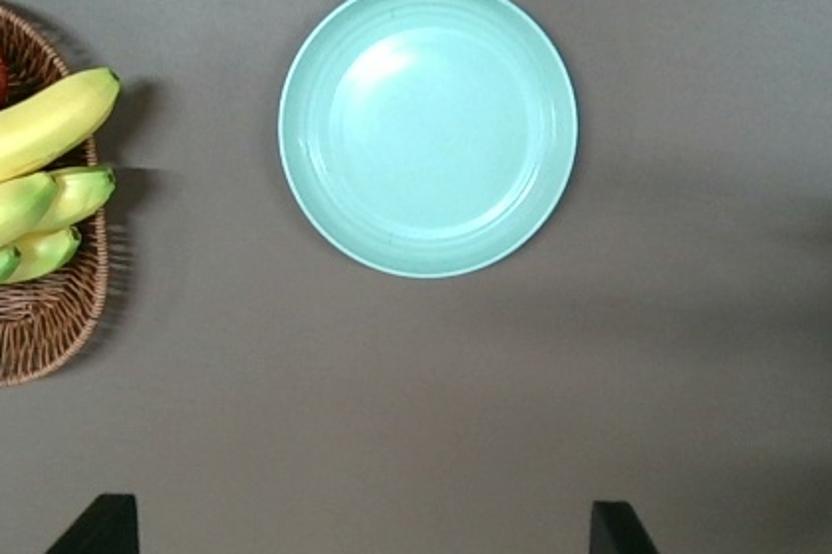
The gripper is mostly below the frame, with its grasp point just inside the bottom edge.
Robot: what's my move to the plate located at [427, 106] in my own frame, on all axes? 2.0 centimeters to the right; 13.0 centimeters up; 37.7 centimeters forward
